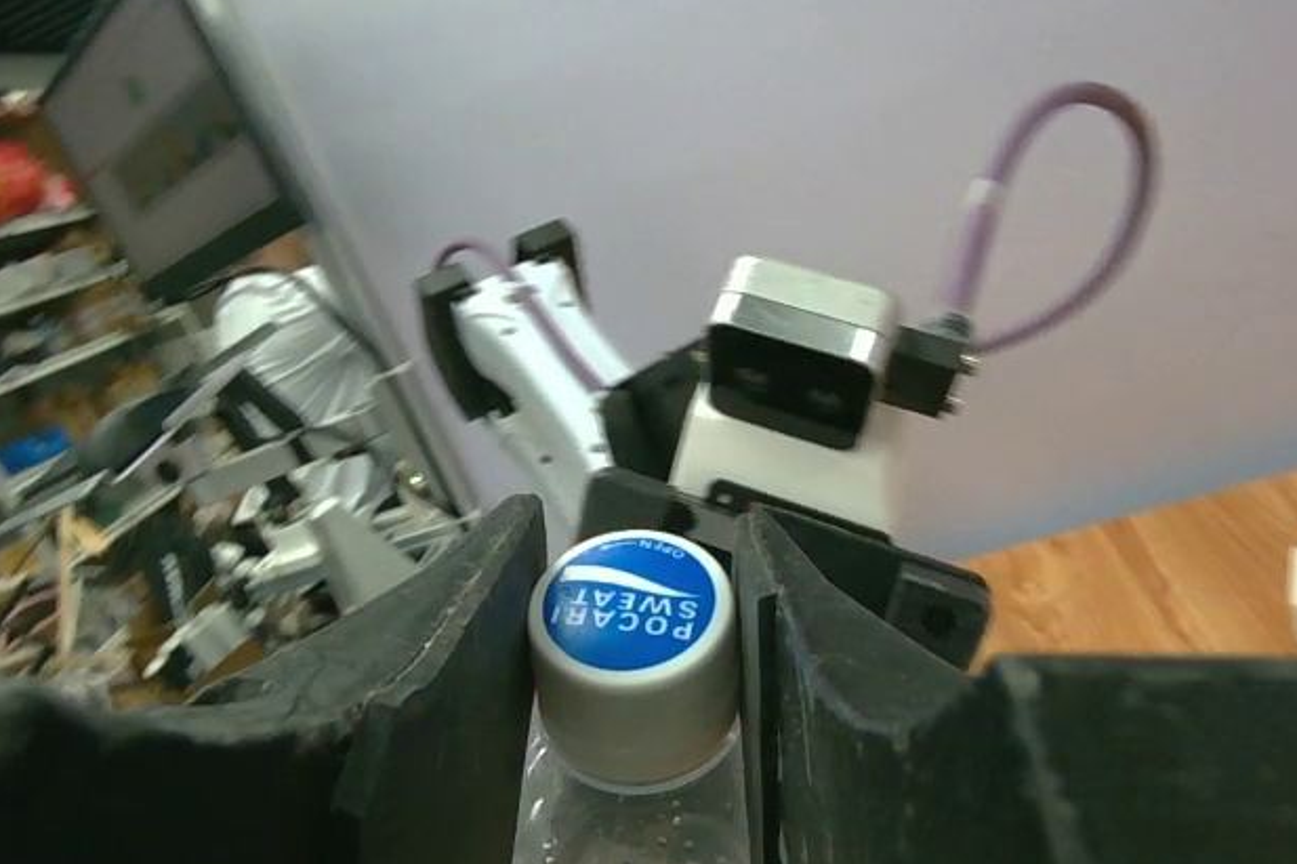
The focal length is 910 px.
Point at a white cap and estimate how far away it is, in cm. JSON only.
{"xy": [629, 610], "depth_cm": 12.1}
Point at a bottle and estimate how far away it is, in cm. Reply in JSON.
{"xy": [629, 825], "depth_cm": 12.7}
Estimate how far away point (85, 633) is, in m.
2.92
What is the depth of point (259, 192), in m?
0.67
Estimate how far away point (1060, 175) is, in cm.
72.1
